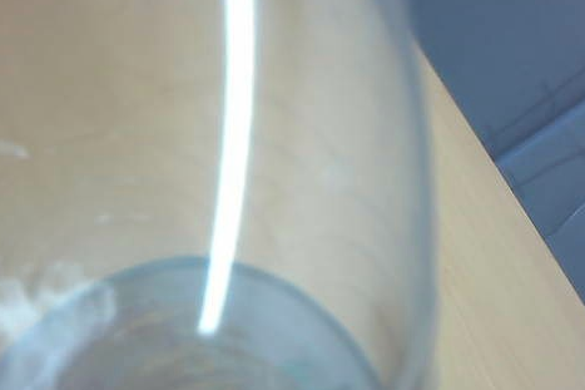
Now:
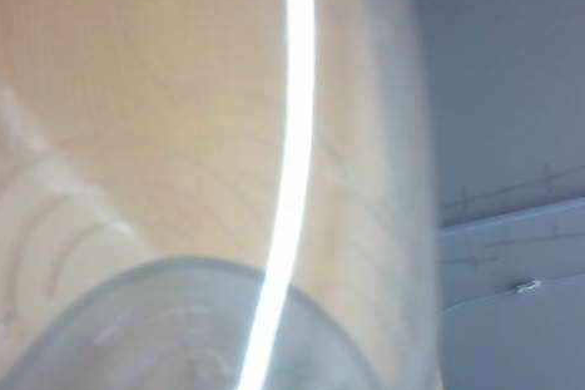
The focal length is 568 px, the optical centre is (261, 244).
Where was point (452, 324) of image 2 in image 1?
out of view
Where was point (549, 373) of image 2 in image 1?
out of view
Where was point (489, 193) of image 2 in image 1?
[572, 76]
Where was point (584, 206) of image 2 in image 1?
out of view
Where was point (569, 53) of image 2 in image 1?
out of view
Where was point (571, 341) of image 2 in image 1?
out of view
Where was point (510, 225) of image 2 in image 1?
out of view
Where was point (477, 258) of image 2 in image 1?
out of view
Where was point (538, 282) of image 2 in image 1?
out of view
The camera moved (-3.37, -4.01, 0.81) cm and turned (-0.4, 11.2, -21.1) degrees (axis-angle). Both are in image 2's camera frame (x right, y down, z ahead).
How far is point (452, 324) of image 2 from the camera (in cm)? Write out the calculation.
In image 1: out of view, so can't triangulate
Depth by eye ~ 177.0 cm
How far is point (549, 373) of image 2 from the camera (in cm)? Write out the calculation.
In image 1: out of view, so can't triangulate
Depth by eye ~ 161.5 cm
